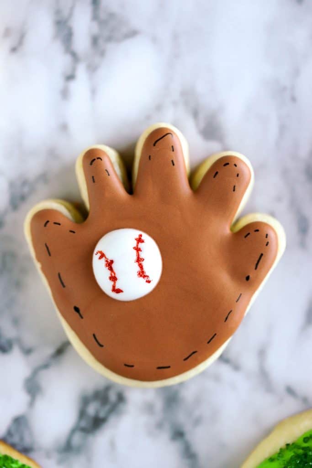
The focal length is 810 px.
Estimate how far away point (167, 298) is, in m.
0.281
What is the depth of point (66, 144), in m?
0.309
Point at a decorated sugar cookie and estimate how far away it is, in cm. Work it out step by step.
Location: (154, 258)
Endpoints: (103, 374), (214, 155)
Span in pixels = sqrt((214 - 103)^2 + (374 - 155)^2) = 246 px
True span ≈ 8.6 cm
Distance from the camera = focal length * true span / span in pixels = 810 * 8.6 / 246 = 28.3 cm
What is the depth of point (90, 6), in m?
0.308
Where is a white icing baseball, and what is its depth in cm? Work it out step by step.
Location: (127, 264)
Endpoints: (120, 229), (133, 299)
Span in pixels = sqrt((133 - 120)^2 + (299 - 229)^2) = 71 px
True span ≈ 2.4 cm
Distance from the camera = focal length * true span / span in pixels = 810 * 2.4 / 71 = 27.4 cm
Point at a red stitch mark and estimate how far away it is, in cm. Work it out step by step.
Location: (140, 259)
Endpoints: (138, 234), (145, 282)
Span in pixels = sqrt((145 - 138)^2 + (282 - 234)^2) = 49 px
True span ≈ 1.6 cm
Distance from the camera = focal length * true span / span in pixels = 810 * 1.6 / 49 = 26.4 cm
